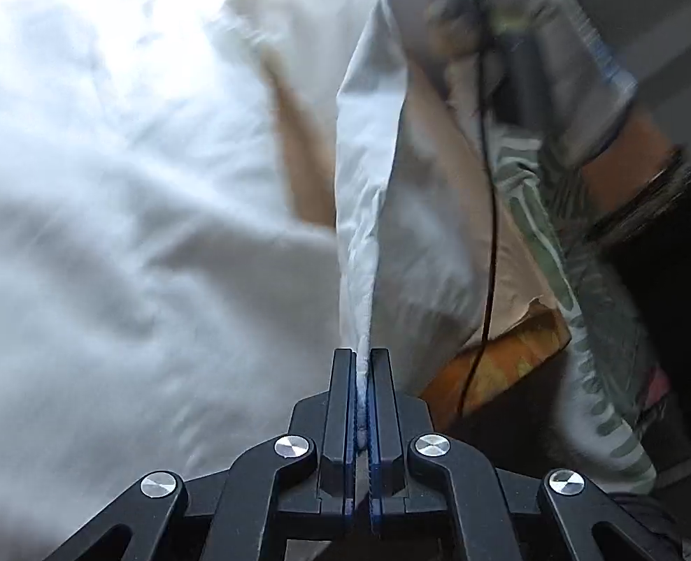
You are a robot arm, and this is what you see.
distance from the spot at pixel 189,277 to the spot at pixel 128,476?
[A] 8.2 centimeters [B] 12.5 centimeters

[A] 8.2 centimeters

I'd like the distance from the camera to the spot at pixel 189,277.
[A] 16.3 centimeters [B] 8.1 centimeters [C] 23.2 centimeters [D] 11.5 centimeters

[A] 16.3 centimeters

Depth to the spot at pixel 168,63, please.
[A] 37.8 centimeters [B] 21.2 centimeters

[B] 21.2 centimeters

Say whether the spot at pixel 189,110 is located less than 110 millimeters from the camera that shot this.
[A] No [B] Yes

[A] No

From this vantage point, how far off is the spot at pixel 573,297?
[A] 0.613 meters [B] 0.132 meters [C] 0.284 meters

[A] 0.613 meters

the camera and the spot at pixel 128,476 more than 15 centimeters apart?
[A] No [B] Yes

[A] No

